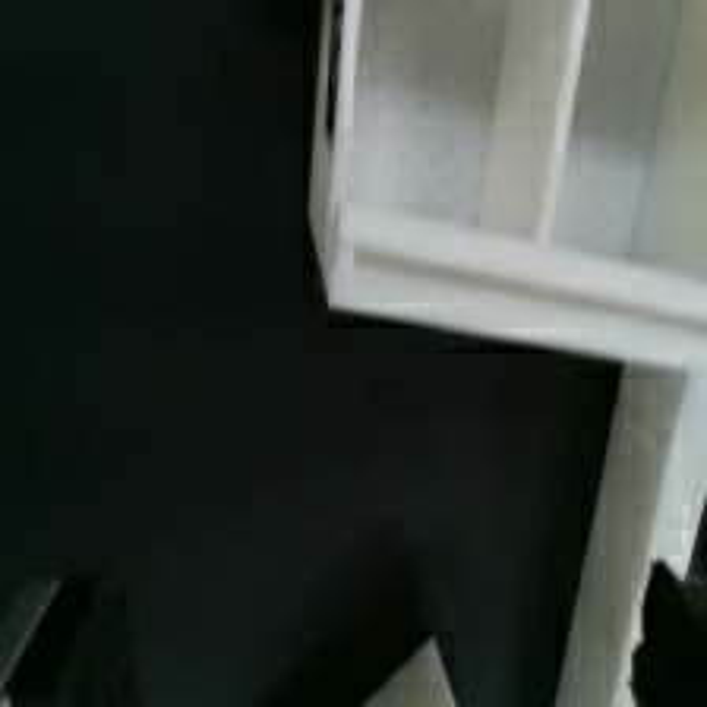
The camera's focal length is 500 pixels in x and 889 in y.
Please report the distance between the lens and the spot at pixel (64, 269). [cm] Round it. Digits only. 16
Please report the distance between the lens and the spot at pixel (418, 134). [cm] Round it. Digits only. 18
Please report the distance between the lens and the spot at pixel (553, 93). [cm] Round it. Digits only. 14
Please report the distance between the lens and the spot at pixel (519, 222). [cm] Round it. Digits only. 16
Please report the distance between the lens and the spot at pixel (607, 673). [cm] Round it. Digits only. 22
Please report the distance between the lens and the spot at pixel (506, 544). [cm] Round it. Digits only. 22
